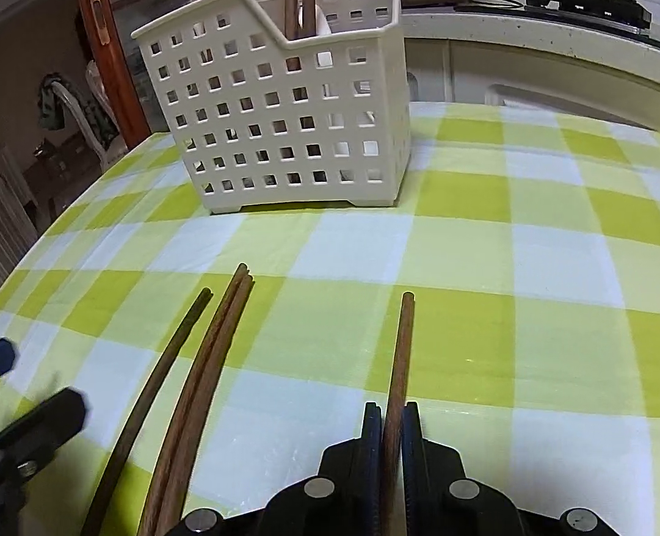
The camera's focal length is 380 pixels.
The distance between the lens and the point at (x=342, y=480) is 7.9 centimetres.
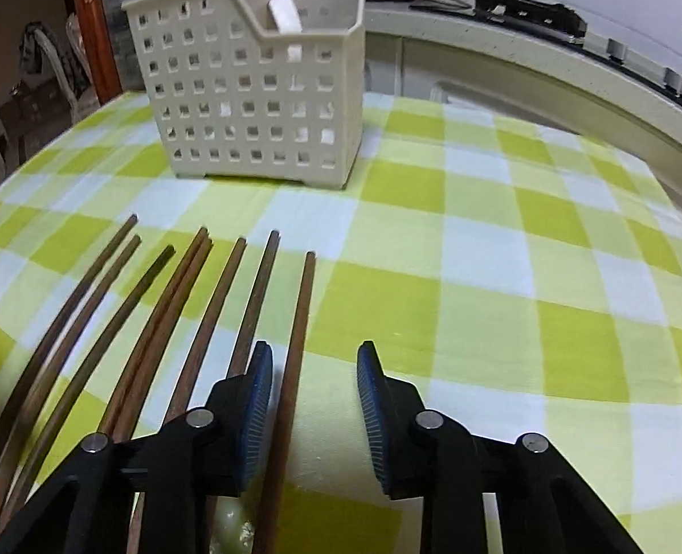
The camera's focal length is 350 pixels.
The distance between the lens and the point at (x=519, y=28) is 42.3 centimetres.
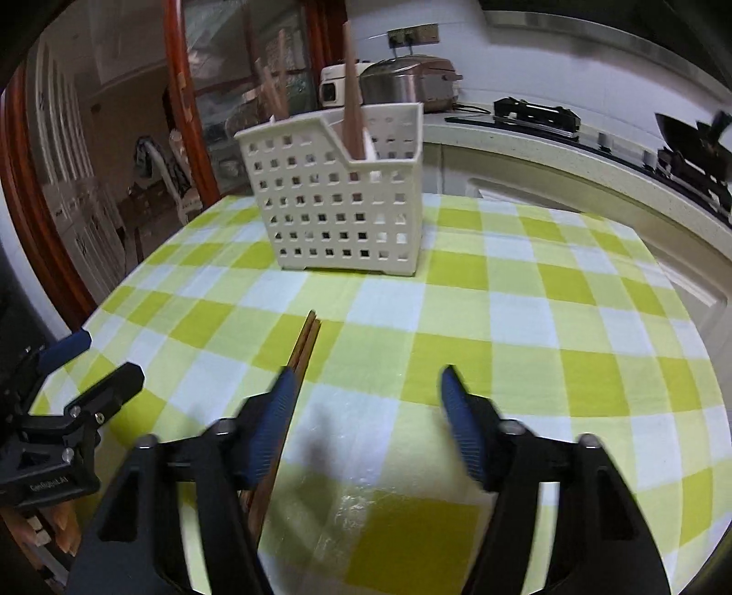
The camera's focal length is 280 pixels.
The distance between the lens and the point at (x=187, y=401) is 17.4 centimetres.
